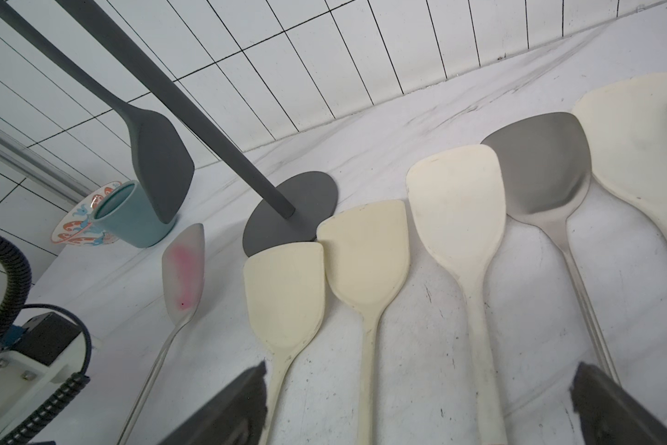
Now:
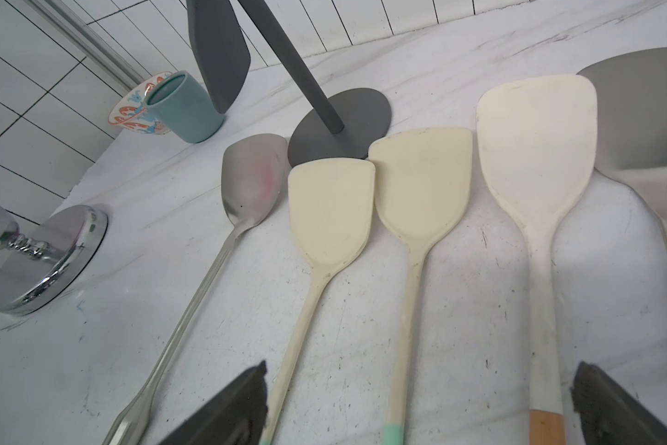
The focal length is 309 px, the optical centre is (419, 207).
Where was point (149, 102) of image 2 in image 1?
[97, 216]
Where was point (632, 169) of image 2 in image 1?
[538, 212]
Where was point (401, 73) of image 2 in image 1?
[344, 153]
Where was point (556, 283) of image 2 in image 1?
[491, 323]
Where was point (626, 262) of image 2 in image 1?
[543, 293]
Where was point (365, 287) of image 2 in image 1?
[326, 362]
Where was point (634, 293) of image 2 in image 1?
[553, 319]
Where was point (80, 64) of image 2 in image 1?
[19, 186]
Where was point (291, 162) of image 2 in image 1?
[246, 252]
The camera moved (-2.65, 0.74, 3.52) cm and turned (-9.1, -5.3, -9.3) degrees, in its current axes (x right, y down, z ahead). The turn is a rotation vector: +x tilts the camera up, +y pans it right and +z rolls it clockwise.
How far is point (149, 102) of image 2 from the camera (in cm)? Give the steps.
Same point in image 1: (97, 216)
Lens distortion: small, but non-square pixels can throw off triangulation
Depth ≈ 44.7 cm
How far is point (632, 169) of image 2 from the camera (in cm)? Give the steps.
Same point in image 1: (538, 212)
Lens distortion: small
Corrected for the turn = (538, 212) rotated by (9.1, 5.3, 9.3) degrees = (574, 185)
Parallax in x = 574 − 632 = -58 px
Pixels from centre = 574 − 419 = 155 px
Depth = (focal length × move right − pixels from centre × move ahead) / parallax = (309 × (-2.65) − 155 × 3.52) / (-58) = (-818.85 − 545.6) / (-58) = -1364.45 / (-58) = 23.5 cm
